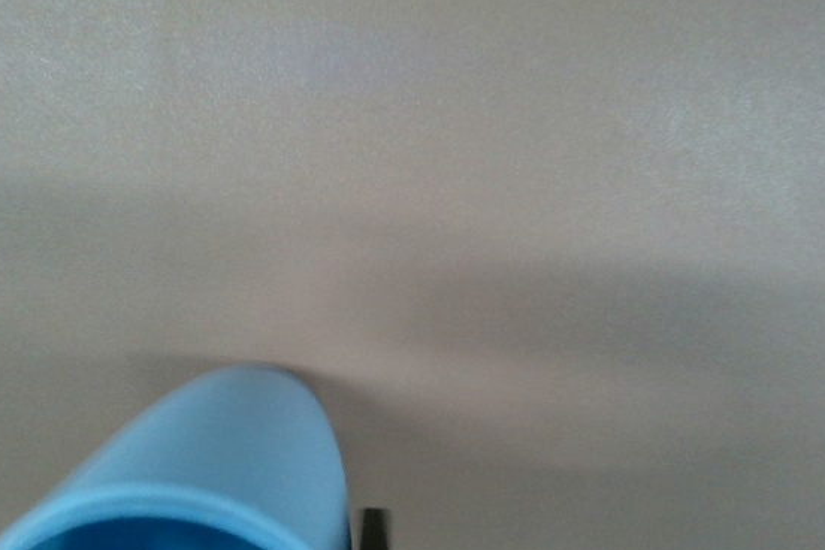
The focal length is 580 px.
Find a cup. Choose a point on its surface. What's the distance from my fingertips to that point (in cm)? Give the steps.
Where the fingertips would meet: pixel (352, 544), depth ≈ 16.4 cm
Cup: pixel (218, 487), depth ≈ 11.6 cm
Forward = object depth - fingertip depth = 11.6 - 16.4 = -4.8 cm
Right of the fingertips ≈ -2.4 cm
Down from the fingertips ≈ -2.9 cm
Distance = √(forward² + right² + down²) = √((-4.8)² + (-2.4)² + (-2.9)²) = 6.1 cm
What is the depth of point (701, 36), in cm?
17.4
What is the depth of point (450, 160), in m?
0.185
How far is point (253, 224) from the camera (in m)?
0.192
